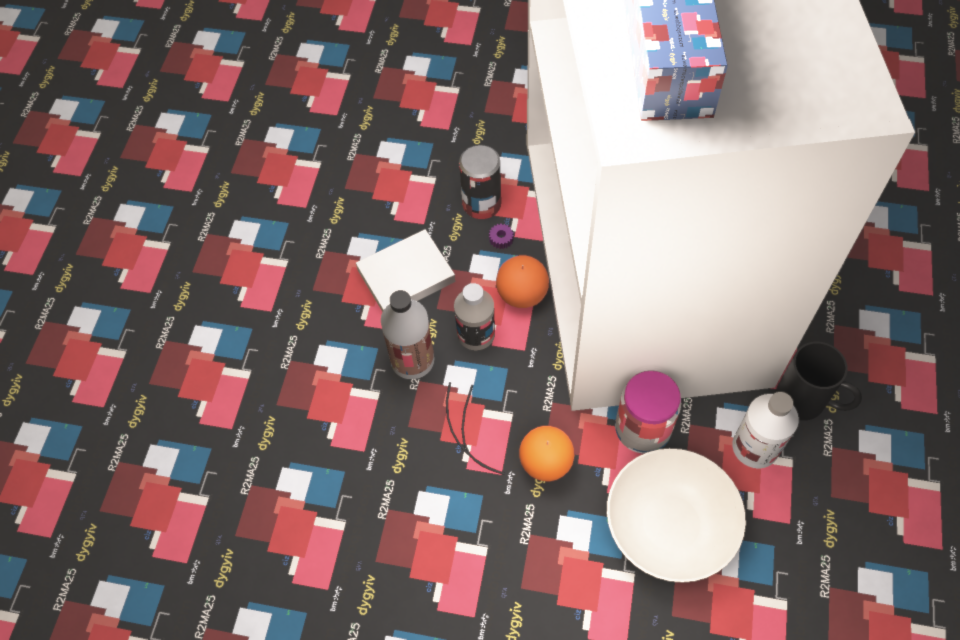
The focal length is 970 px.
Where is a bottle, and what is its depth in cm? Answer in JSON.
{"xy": [407, 336], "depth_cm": 138.9}
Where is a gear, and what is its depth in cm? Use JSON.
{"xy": [499, 232], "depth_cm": 162.0}
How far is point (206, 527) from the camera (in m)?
1.402
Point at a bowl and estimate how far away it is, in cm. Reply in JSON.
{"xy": [676, 515], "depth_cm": 138.3}
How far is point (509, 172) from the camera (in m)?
1.692
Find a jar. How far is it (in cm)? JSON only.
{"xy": [648, 411], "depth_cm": 133.5}
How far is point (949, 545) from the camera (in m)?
1.354
